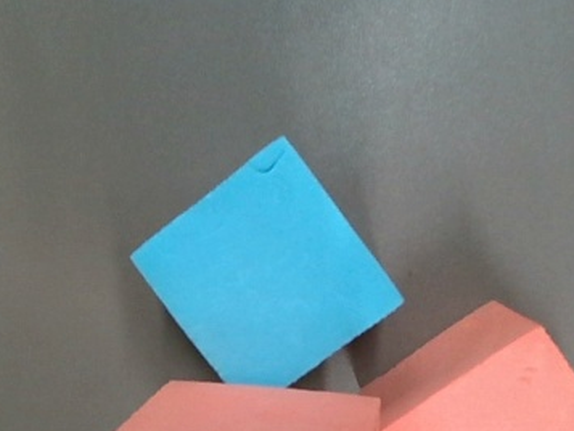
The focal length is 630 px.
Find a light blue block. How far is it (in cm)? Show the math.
Position in the image: (262, 269)
Edge pixels: (206, 195), (325, 357)
Size in pixels = √((325 − 206)² + (357 − 195)²) = 201 px
True size ≈ 6.0 cm
Distance from the camera = focal length × true size / size in pixels = 630 × 6.0 / 201 = 18.8 cm
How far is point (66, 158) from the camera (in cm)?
24.8
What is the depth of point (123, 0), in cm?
24.1
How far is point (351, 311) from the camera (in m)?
0.184
